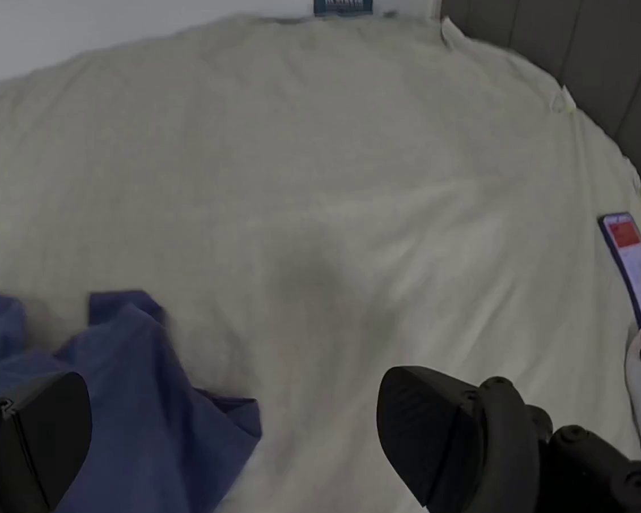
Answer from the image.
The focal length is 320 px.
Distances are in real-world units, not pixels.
1. The spot at pixel (80,238) is how far from the spot at pixel (264,67)?
37.3 cm
2. Can you measure the spot at pixel (345,432) to the spot at pixel (12,182)?
44.9 cm
3. I'd like the distance from the camera to the spot at pixel (80,238).
23.1 cm
4. Distance to the spot at pixel (17,216) exceeds distance to the spot at pixel (273,498) by how much?
8.2 cm
